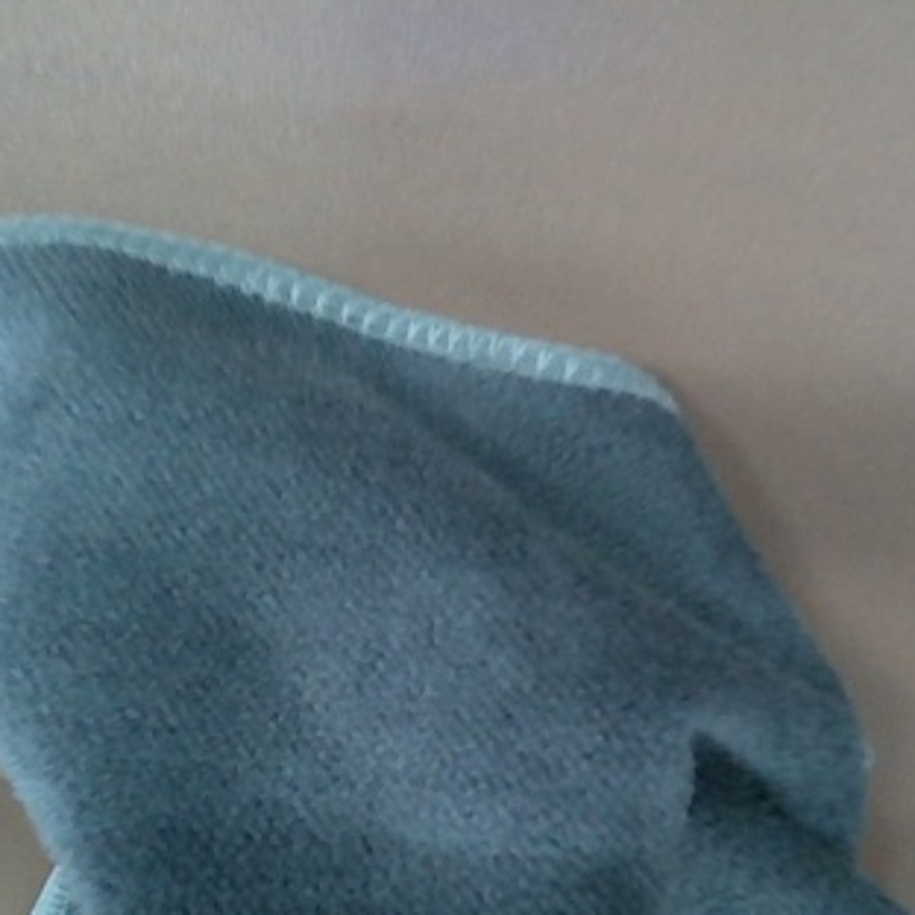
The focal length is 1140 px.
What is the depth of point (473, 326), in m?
0.191
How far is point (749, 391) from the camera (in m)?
0.195
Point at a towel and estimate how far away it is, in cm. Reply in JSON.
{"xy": [391, 684], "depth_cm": 15.9}
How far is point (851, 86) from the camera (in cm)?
17.9
